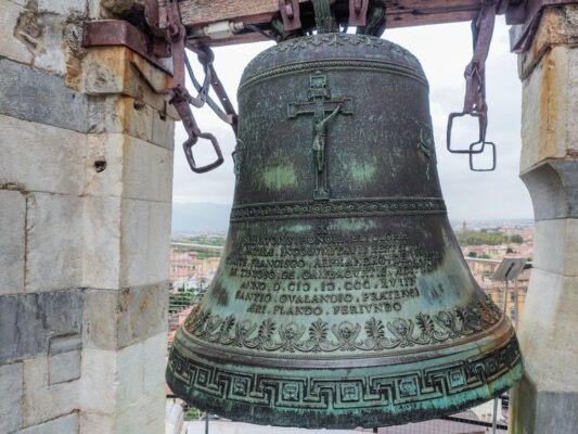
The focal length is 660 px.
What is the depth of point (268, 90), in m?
2.040
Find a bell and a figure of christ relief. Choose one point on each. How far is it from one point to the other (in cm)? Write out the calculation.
Bell: pixel (339, 255), depth ≈ 185.6 cm
Figure of christ relief: pixel (321, 139), depth ≈ 189.0 cm
Gap in the image plane ≈ 33.3 cm
Depth gap = 189.0 - 185.6 = 3.4 cm
Straight-line distance = √(gap in the image plane² + depth gap²) = √(33.3² + 3.4²) = 33.5 cm
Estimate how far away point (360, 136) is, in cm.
195.6
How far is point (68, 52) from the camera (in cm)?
280.0
